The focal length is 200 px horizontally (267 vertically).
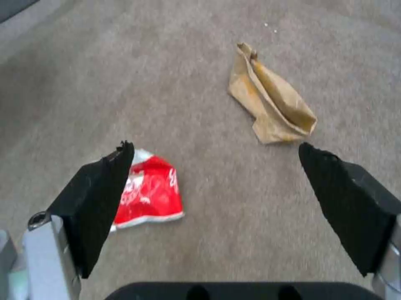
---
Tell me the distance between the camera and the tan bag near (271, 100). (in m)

Maybe 0.367 m.

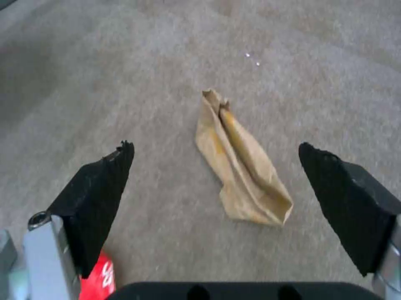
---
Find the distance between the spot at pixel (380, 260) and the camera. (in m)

It's about 0.077 m away.

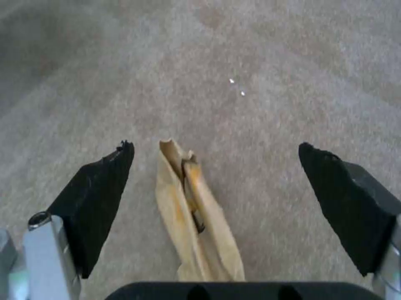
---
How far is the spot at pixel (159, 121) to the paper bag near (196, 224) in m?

Around 0.165 m, point to point.

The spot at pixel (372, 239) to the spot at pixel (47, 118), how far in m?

0.440 m

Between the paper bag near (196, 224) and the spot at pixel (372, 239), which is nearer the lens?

It's the spot at pixel (372, 239).

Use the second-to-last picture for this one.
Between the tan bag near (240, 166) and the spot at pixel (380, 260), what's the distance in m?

Estimated: 0.220 m.

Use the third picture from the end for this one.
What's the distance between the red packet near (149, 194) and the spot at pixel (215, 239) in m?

Straight line: 0.111 m.

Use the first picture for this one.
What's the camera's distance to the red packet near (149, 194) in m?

0.305 m.

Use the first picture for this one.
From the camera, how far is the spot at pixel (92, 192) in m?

Estimated at 0.081 m.

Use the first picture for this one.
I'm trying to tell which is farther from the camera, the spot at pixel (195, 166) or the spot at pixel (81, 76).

The spot at pixel (81, 76), it's more distant.

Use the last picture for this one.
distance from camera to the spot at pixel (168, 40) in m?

The spot at pixel (168, 40) sits about 0.437 m away.

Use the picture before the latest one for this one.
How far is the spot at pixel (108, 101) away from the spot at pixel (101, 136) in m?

About 0.066 m.

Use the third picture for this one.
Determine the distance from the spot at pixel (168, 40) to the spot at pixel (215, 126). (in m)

Just about 0.197 m.

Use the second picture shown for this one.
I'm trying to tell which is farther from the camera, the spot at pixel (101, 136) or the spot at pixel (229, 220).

It's the spot at pixel (101, 136).

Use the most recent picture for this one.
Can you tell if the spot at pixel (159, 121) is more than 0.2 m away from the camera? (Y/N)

Y

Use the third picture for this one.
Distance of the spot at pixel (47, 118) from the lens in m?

0.353 m, roughly.

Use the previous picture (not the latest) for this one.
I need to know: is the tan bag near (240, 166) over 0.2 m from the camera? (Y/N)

Y

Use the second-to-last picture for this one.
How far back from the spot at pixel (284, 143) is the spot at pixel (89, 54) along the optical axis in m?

The spot at pixel (89, 54) sits 0.113 m further back.

